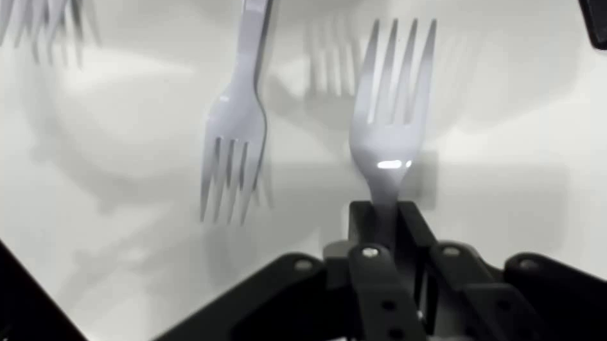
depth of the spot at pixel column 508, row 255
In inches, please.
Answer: 8.8in
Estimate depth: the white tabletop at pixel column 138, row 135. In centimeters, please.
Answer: 19.7cm
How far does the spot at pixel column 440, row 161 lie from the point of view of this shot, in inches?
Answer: 8.4in
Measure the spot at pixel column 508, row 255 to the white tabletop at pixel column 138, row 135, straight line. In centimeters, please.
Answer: 17.7cm
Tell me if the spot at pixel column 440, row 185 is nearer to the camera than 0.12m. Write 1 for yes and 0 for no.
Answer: 0
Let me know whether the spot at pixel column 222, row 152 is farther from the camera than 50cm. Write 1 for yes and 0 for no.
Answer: 0
